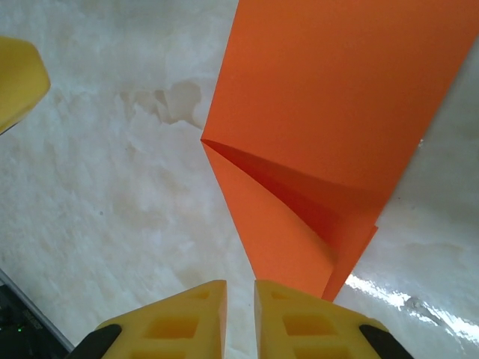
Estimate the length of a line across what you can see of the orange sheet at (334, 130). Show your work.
Physical size ≈ 10.1 cm
Endpoints: (213, 98), (413, 152)
Apparent size = √((413 − 213)² + (152 − 98)²) = 207 px
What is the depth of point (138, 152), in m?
0.206
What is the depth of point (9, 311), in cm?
35.0
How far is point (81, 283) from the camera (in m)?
0.285
